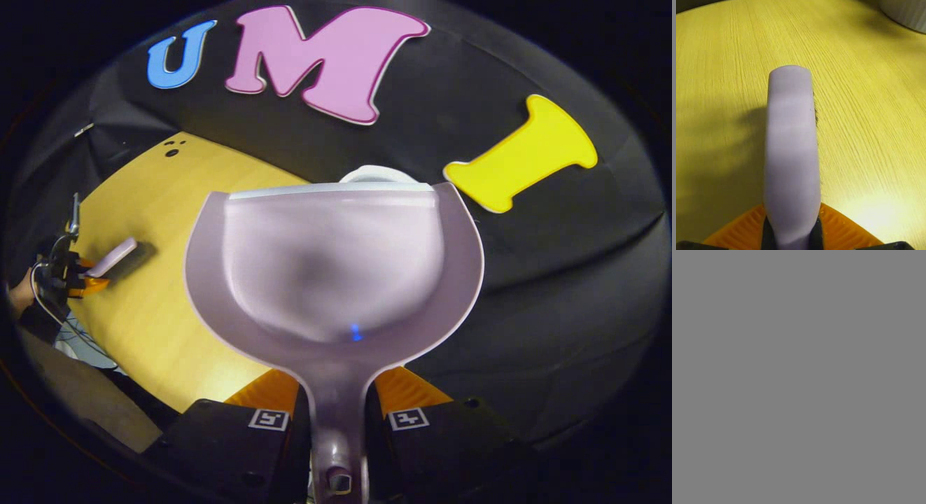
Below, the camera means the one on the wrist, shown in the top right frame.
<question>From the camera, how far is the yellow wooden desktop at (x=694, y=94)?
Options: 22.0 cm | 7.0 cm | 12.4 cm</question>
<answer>22.0 cm</answer>
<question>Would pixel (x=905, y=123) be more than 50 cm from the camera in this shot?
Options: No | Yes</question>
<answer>No</answer>
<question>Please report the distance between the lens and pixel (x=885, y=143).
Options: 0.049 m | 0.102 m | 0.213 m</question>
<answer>0.213 m</answer>
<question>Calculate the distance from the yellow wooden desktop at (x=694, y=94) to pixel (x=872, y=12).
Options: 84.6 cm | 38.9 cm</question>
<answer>38.9 cm</answer>
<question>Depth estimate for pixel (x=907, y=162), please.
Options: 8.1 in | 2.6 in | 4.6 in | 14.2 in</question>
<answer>8.1 in</answer>
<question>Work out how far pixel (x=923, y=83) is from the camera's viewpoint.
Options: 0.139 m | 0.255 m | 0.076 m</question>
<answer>0.255 m</answer>
